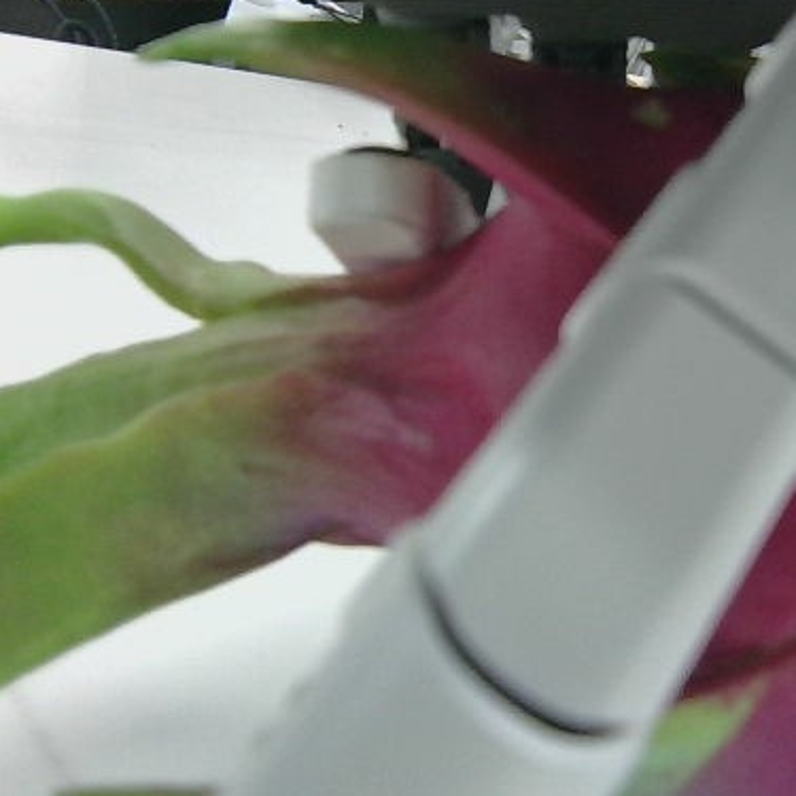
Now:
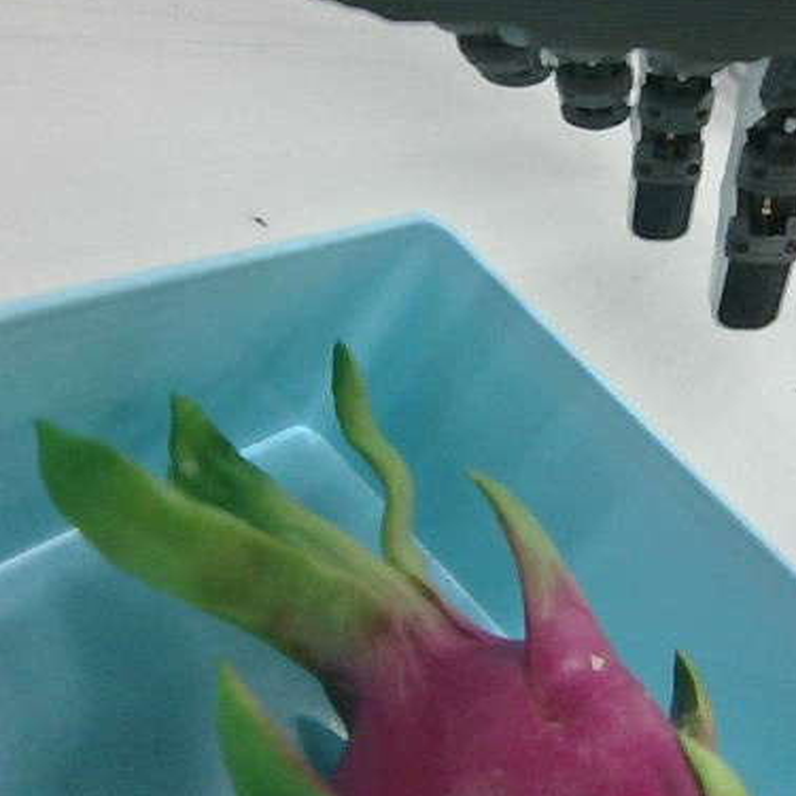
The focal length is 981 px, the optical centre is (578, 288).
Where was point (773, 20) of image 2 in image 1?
on the gripper
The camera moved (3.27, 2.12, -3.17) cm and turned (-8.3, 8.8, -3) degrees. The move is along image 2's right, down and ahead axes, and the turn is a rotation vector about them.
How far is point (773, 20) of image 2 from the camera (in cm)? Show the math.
Match in image 1: it moves with the camera, so can't triangulate
Estimated depth ~ 11.5 cm
